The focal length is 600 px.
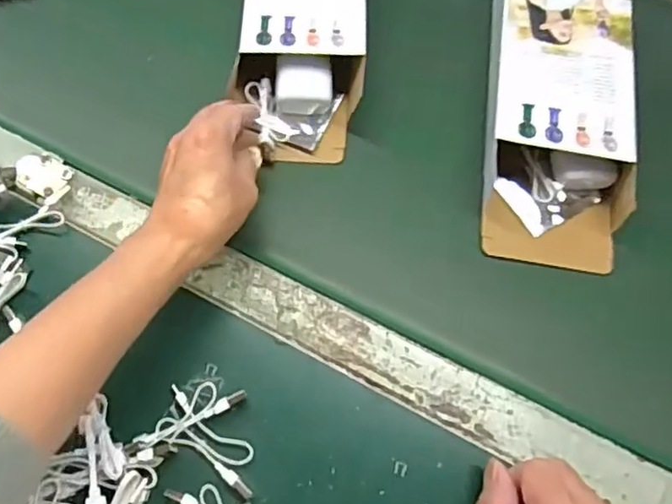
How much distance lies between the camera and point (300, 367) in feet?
1.35

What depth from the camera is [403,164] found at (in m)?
0.51

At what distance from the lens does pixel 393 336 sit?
426 mm

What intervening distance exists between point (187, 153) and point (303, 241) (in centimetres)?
14.9

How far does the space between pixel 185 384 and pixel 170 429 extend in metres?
0.03

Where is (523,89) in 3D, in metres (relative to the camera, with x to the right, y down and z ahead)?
(0.137, -0.120, 0.454)

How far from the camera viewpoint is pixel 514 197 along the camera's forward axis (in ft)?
1.54

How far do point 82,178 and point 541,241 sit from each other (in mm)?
354

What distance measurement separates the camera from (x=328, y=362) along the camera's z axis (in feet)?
1.36

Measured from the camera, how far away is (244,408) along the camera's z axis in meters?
0.40

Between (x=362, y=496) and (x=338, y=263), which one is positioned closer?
(x=362, y=496)

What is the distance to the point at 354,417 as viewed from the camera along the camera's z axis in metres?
0.40

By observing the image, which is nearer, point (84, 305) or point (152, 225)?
point (84, 305)

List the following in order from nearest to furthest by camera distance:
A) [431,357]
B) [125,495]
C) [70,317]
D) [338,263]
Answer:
[70,317], [125,495], [431,357], [338,263]

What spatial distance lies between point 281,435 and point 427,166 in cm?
25.2

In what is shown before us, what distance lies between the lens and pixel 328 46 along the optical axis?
0.46 metres

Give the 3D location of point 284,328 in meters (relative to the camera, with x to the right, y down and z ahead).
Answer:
(-0.037, 0.054, 0.423)

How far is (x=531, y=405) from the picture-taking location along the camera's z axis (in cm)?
41.2

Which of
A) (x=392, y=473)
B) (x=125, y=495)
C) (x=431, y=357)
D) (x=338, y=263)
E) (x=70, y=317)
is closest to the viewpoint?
(x=70, y=317)

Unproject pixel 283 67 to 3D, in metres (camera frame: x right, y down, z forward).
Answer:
(-0.043, -0.149, 0.480)

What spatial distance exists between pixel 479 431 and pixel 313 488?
0.373ft

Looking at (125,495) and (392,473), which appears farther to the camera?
(392,473)

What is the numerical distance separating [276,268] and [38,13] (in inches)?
13.28
